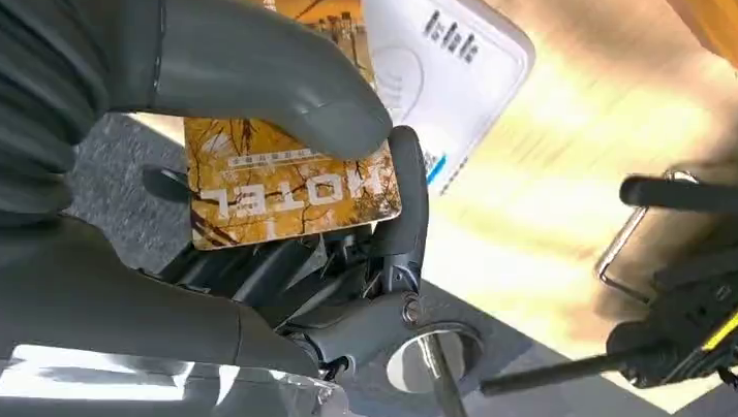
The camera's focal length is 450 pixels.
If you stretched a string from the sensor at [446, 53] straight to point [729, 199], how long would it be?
12.7cm.

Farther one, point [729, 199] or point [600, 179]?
Point [600, 179].

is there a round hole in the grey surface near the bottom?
yes, there is

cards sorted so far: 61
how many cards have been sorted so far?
61 cards have been sorted so far.

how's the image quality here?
a bit soft and blurry, with bright glare

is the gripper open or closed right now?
it's closed, with the fingers pinching a card.

